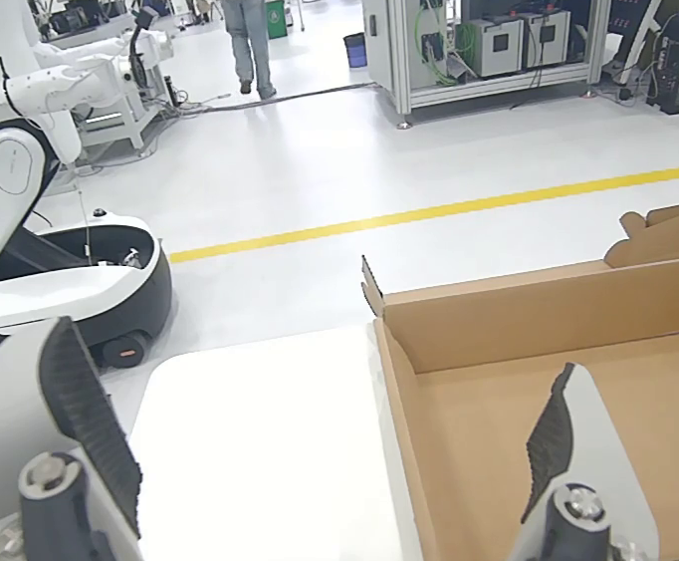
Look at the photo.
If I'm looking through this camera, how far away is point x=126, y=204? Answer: About 276.2 cm from the camera.
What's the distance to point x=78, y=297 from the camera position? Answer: 135.5 cm.
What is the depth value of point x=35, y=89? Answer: Around 104.8 cm.
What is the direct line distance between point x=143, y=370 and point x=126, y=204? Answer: roughly 153.7 cm
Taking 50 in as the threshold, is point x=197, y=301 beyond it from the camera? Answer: Yes.
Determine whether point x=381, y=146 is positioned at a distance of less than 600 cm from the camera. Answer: Yes.
